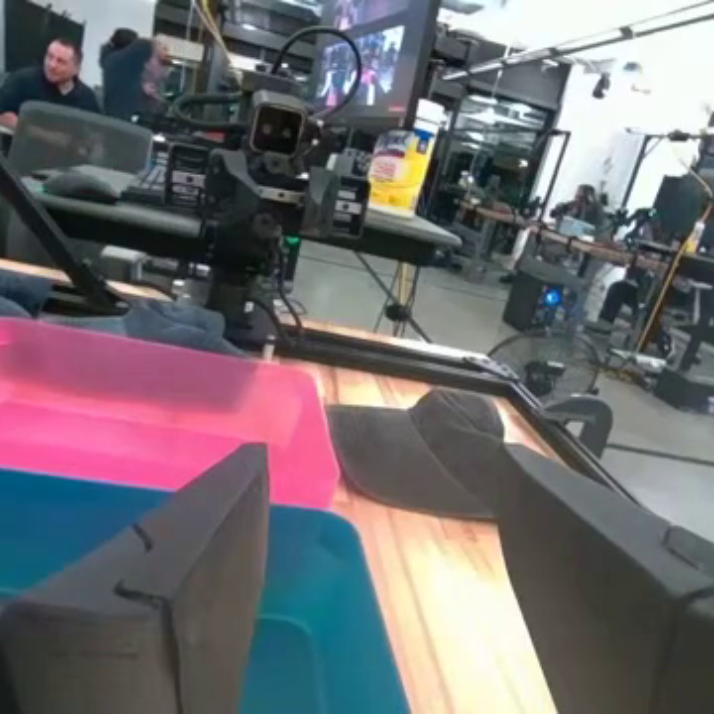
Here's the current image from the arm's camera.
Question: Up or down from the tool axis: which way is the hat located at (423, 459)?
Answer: down

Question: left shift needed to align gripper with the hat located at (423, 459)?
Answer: no

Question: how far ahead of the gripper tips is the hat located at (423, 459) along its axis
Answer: 363 mm

